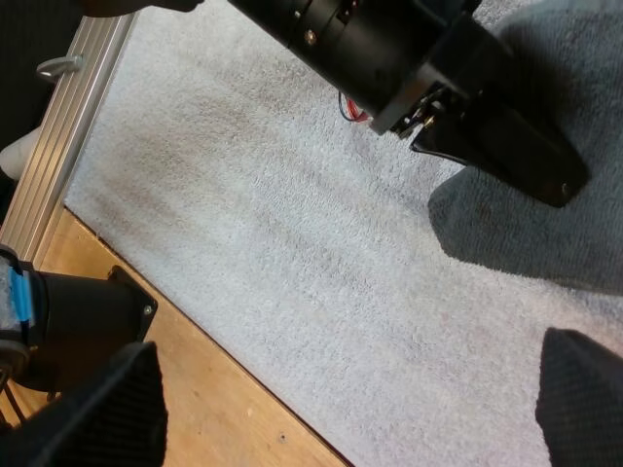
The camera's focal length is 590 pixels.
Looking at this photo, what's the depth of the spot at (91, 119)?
About 24.7 inches.

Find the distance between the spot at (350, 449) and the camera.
About 14.5 inches.

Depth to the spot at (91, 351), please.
About 18.6 inches.

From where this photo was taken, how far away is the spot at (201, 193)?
About 19.7 inches.

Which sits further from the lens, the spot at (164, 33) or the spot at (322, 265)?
The spot at (164, 33).

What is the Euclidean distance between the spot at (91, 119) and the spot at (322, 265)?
About 14.1 inches.

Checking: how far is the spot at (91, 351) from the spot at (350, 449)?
About 9.0 inches.

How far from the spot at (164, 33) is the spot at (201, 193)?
About 7.1 inches.

